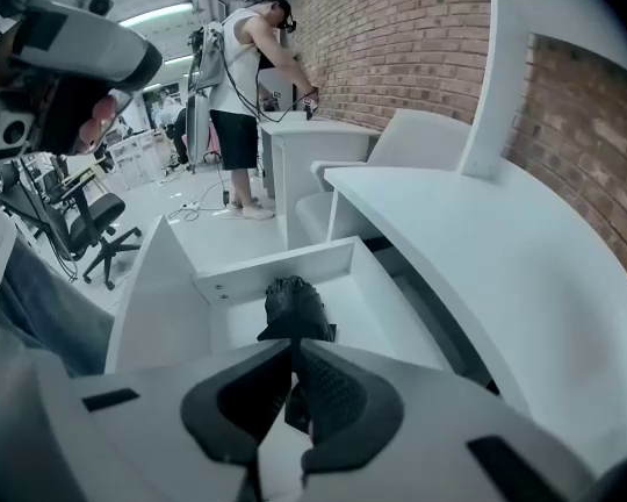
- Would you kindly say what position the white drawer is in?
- It is pulled open.
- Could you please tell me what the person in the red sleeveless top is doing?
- The sleeveless top is white, not red; the person is reaching toward a white surface.
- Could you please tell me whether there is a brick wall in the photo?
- Yes, there is.
- Depth of the folded black umbrella @ (295,306) from the viewer? Reply in plain English.
- It's about 214mm away.
